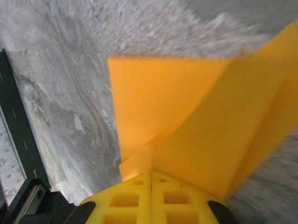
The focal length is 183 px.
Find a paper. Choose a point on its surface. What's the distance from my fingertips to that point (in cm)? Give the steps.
Where the fingertips would meet: pixel (151, 181), depth ~ 9.3 cm
Paper: pixel (163, 108), depth ~ 7.5 cm
Forward = object depth - fingertip depth = 7.5 - 9.3 = -1.8 cm
Right of the fingertips ~ 0.5 cm
Down from the fingertips ~ -3.7 cm
Total distance = sqrt(forward**2 + right**2 + down**2) = sqrt((-1.8)**2 + 0.5**2 + (-3.7)**2) = 4.1 cm
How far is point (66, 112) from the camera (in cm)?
18.0
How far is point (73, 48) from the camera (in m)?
0.126
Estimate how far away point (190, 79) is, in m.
0.062
